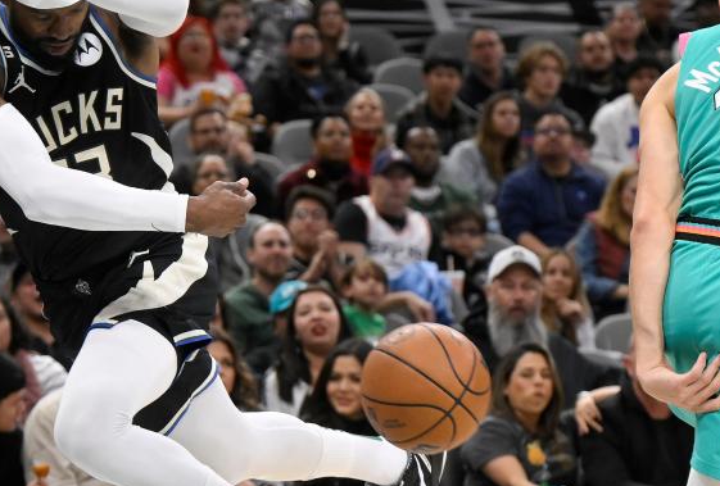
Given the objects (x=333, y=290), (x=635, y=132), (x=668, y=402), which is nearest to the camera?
(x=668, y=402)

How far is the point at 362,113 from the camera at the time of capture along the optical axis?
435 inches

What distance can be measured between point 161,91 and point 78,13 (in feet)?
22.0

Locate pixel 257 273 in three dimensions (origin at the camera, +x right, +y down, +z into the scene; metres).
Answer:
(-0.55, 0.16, 9.28)

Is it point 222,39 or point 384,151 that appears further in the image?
point 222,39

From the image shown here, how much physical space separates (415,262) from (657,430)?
2405 mm

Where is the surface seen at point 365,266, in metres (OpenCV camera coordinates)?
(0.03, 0.12, 9.06)

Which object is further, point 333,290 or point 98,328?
point 333,290

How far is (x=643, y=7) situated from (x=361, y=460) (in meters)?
9.52

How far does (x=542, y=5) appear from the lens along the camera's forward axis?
52.2 ft

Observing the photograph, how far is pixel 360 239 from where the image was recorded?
32.9ft

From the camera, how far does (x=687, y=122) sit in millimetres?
4794

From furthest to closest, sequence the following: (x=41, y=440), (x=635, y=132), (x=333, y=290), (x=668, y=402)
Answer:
(x=635, y=132), (x=333, y=290), (x=41, y=440), (x=668, y=402)

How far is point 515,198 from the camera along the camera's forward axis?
10.7 m

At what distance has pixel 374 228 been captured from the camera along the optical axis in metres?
10.1

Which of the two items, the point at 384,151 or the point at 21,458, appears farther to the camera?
the point at 384,151

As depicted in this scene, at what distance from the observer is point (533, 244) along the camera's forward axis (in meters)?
10.5

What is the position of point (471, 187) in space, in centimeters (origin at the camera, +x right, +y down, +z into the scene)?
(72, -35, 1112)

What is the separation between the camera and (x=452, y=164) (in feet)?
36.9

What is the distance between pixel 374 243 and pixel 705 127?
5395mm

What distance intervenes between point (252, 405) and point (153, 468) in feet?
10.1

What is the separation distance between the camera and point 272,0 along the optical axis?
45.8ft

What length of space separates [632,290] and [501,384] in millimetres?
3293
